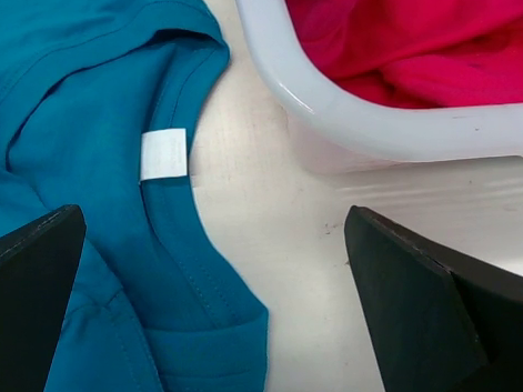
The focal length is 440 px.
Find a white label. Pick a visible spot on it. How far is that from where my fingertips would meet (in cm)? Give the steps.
Where the fingertips would meet: pixel (212, 216), depth ≈ 14.9 cm
White label: pixel (163, 153), depth ≈ 20.3 cm
Ahead = object depth − fingertip depth = 20.3 − 14.9 = 5.4 cm
Right of the fingertips ≈ -2.3 cm
Down from the fingertips ≈ -2.1 cm
Total distance = √(ahead² + right² + down²) = √(5.4² + (-2.3)² + (-2.1)²) = 6.2 cm
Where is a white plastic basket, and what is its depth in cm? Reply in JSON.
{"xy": [341, 131], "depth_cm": 10.6}
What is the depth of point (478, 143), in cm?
10.6
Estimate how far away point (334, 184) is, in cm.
20.9
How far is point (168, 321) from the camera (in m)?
0.17
